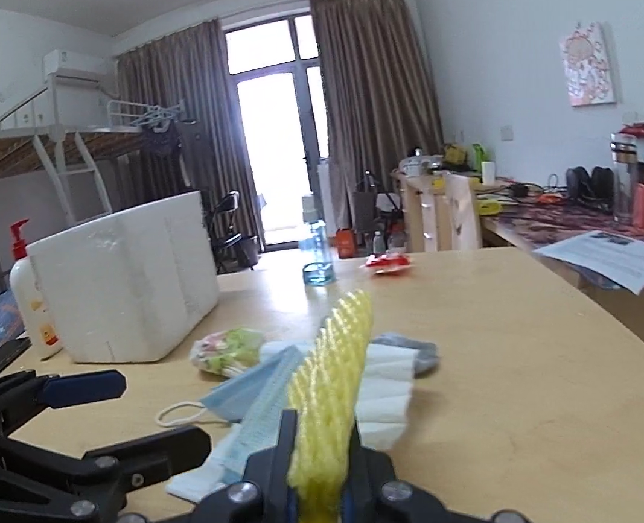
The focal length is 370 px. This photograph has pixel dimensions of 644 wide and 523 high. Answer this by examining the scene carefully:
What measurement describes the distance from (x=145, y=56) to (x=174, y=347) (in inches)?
172.03

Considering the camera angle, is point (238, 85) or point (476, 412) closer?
point (476, 412)

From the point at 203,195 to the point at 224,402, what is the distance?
3.682m

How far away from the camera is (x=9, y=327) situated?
44.07 inches

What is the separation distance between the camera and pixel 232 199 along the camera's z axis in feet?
9.554

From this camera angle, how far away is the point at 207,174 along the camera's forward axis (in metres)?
3.664

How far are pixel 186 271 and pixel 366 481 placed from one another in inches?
15.49

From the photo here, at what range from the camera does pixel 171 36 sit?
11.048ft

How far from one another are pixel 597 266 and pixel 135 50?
466.9 centimetres

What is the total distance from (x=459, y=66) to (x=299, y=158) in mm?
1958

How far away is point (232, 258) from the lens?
3.538 meters

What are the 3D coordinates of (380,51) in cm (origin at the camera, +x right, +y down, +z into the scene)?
(58.2, -215.9, 329.3)

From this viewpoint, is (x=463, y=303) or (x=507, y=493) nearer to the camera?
(x=507, y=493)

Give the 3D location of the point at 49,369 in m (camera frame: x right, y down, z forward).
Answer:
(-0.363, 0.126, 0.376)

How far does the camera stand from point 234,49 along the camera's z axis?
11.680ft

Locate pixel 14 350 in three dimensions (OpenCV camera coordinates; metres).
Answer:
(-0.500, 0.117, 0.435)

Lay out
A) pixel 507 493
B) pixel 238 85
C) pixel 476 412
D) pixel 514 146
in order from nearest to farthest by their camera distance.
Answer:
pixel 507 493
pixel 476 412
pixel 514 146
pixel 238 85

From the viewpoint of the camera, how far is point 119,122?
264.4 cm

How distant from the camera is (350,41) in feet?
10.801

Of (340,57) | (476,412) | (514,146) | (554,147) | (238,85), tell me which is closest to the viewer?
(476,412)

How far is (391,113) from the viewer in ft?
11.359

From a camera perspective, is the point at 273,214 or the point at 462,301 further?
the point at 273,214

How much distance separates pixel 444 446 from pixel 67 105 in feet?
13.351
